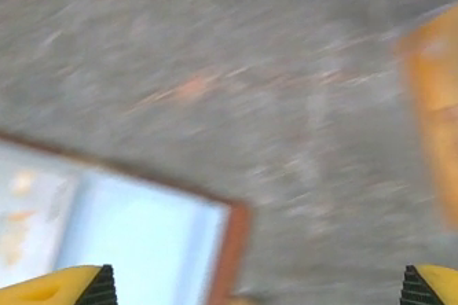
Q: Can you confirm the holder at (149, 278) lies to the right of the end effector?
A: No
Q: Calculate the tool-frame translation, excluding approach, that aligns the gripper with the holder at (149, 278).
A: Left by 1.9 inches, then down by 4.5 inches
